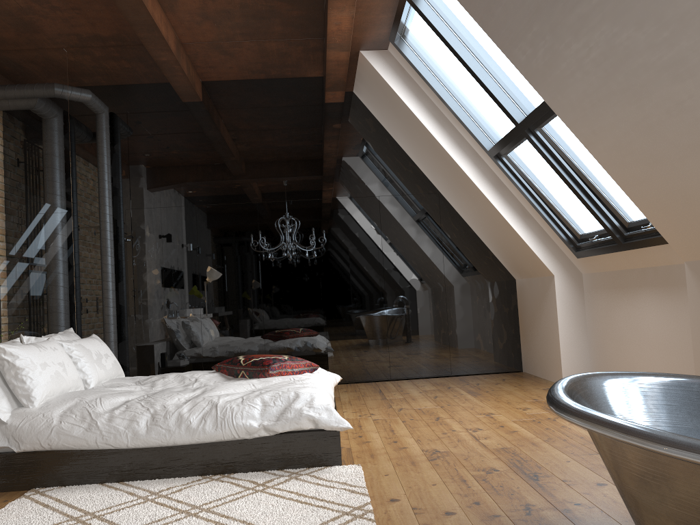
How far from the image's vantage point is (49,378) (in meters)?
3.52

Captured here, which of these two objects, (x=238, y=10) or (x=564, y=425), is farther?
(x=238, y=10)

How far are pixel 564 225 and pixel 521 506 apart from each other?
3.31m

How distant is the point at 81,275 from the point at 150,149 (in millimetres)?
1532

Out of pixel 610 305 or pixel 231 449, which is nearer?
pixel 231 449

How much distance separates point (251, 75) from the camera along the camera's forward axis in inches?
257

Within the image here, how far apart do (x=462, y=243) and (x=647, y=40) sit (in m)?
4.13

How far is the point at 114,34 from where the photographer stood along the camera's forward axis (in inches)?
212

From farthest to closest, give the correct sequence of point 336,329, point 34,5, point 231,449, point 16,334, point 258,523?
1. point 336,329
2. point 34,5
3. point 16,334
4. point 231,449
5. point 258,523

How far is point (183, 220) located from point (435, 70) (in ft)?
10.1

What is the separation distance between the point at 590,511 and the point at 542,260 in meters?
3.41

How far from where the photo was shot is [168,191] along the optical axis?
6.52 m

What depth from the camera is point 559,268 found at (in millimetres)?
5568

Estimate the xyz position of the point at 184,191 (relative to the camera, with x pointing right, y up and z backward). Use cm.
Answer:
(-179, 77, -653)

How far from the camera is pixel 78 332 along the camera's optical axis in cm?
638

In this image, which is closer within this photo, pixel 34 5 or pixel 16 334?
pixel 16 334

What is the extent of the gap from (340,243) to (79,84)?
10.7 feet

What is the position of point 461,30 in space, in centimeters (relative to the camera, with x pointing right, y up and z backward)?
(81, 168, -440)

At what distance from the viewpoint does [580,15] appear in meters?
2.82

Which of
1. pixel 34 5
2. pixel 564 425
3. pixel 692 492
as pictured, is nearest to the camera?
pixel 692 492

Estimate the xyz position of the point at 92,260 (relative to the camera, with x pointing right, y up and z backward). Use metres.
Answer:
(-2.73, 0.02, -6.44)

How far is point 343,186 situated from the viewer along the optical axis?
662 cm

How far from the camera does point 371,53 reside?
18.4ft
